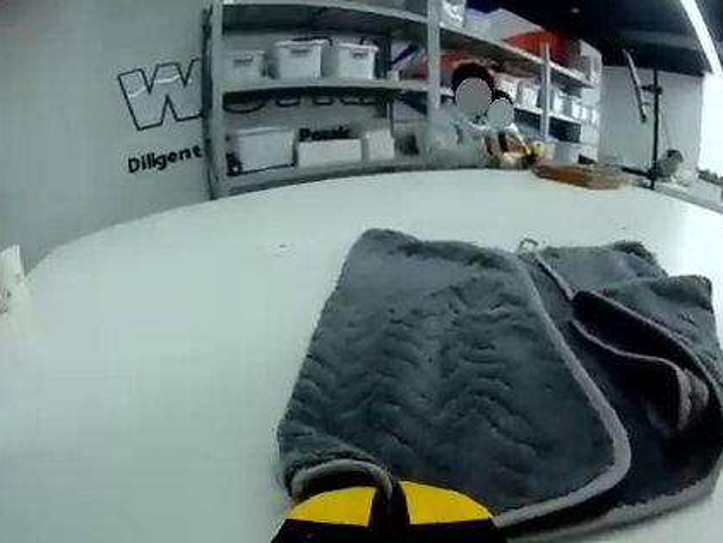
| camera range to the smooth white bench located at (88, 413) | 18 cm |
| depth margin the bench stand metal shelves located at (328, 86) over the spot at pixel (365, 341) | 187 cm |
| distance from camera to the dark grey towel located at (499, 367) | 17 cm |
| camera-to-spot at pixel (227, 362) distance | 23 cm |
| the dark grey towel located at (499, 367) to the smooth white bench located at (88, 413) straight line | 26 cm |
